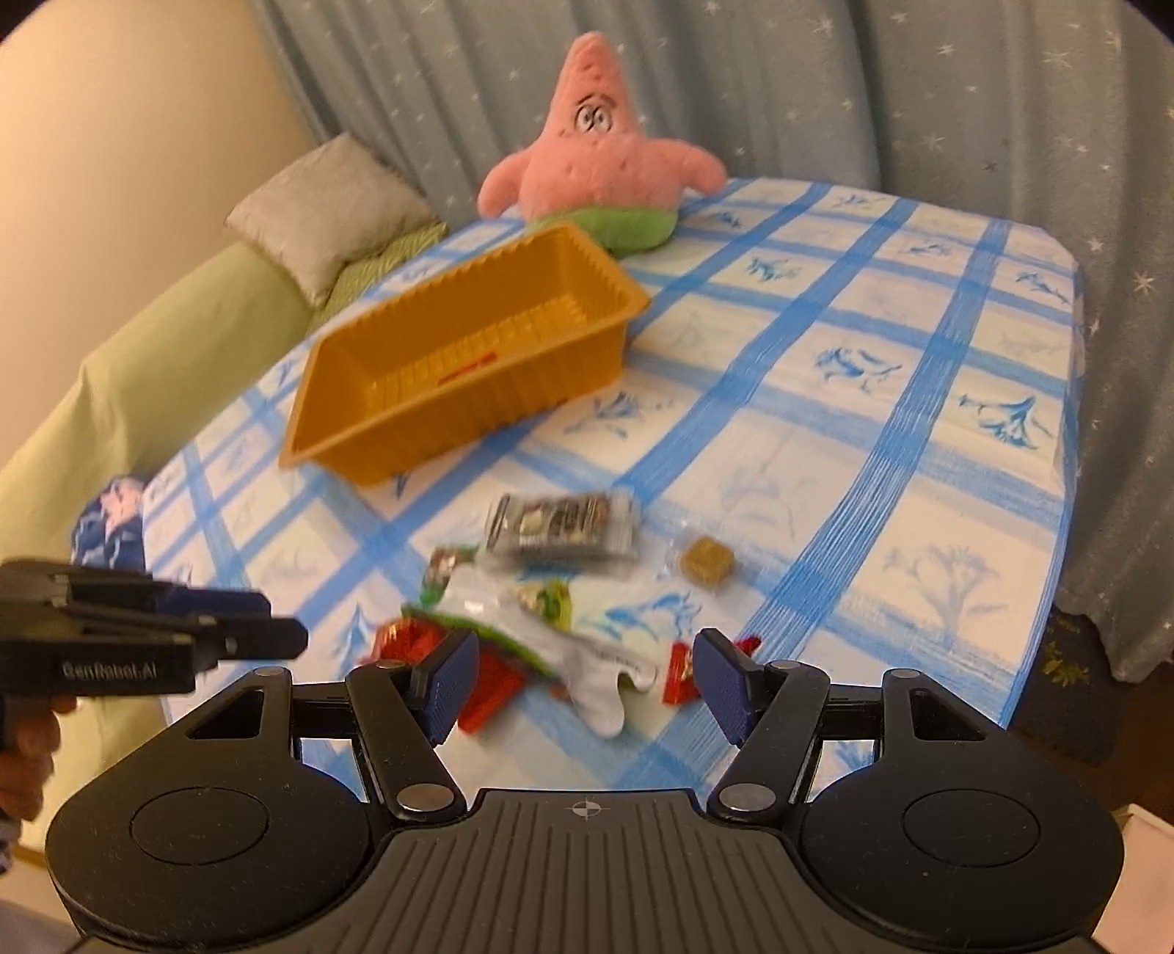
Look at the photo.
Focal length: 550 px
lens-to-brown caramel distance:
254 mm
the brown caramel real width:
25 mm
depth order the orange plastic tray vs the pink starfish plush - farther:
the pink starfish plush
